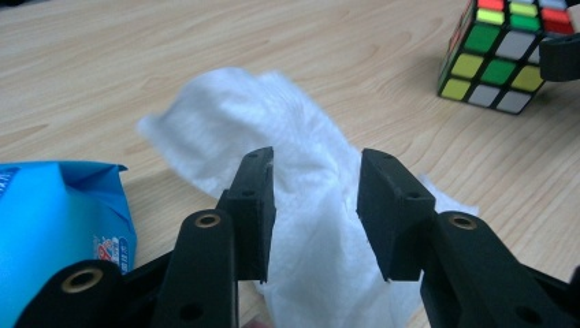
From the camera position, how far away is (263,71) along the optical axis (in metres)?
0.233

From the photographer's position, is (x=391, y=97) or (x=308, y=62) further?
(x=308, y=62)

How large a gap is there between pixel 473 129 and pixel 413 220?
6.33 inches

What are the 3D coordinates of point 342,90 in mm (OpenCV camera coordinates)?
(39, -54, 220)

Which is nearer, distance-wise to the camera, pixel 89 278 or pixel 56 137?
pixel 89 278

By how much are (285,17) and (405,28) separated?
116 millimetres

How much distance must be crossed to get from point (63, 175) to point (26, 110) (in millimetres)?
146

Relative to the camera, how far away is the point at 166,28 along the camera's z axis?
273 millimetres

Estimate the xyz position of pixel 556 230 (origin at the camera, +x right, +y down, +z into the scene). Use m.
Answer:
(0.138, 0.034, 0.153)

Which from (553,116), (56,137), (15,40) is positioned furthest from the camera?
(15,40)

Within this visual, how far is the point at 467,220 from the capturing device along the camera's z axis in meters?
0.068

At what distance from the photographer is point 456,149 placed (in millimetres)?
186

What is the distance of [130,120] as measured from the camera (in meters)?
0.196

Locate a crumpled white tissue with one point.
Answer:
[301, 129]

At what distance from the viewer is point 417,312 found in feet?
0.417

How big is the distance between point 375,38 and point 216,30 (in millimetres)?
145

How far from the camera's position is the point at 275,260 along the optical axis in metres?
0.138

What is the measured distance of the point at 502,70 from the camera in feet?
0.617
